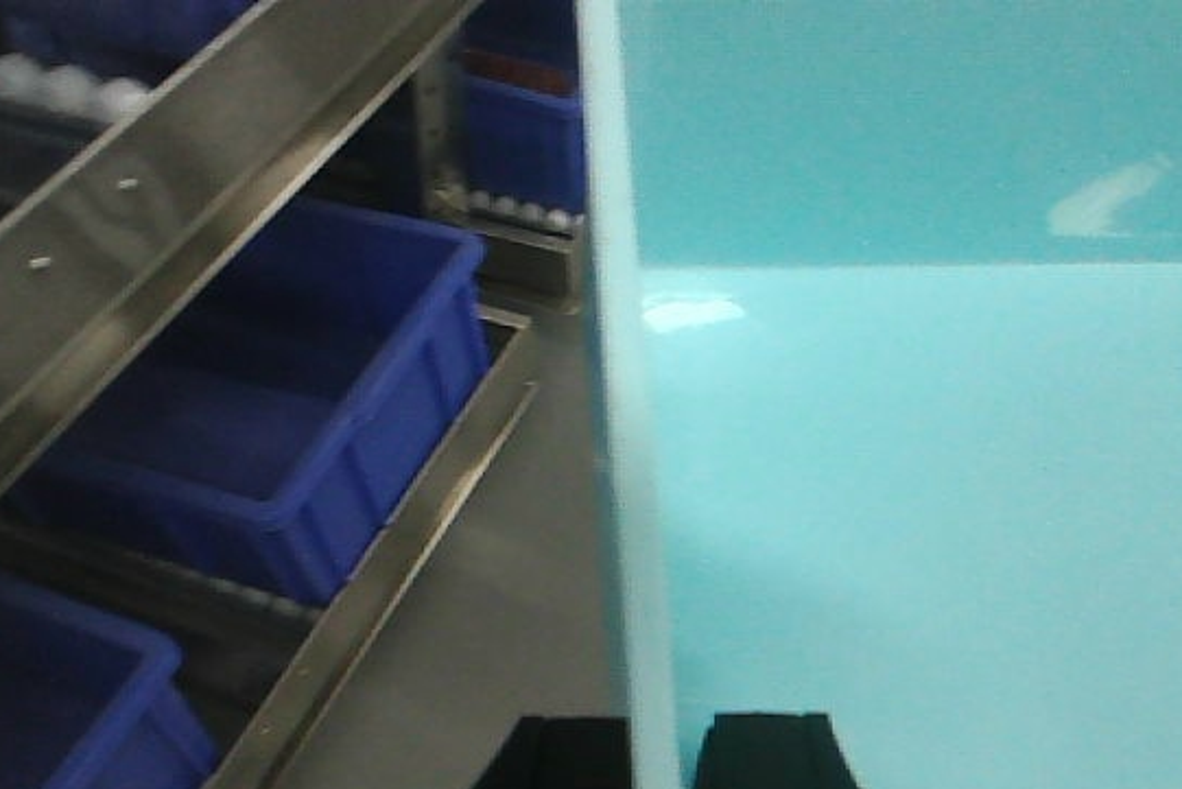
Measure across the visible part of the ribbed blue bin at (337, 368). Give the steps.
Actual size ≈ 40.7 cm
Edges: (159, 556), (464, 234)
Apparent size = √((464 − 159)² + (556 − 234)²) = 444 px
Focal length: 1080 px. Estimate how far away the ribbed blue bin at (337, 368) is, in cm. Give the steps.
Distance from the camera = focal length × actual size / apparent size = 1080 × 40.7 / 444 = 99.0 cm
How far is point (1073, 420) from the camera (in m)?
0.220
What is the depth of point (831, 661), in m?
0.198
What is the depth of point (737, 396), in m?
0.230
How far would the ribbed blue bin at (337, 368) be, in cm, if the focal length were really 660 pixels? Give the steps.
Distance from the camera = focal length × actual size / apparent size = 660 × 40.7 / 444 = 60.5 cm
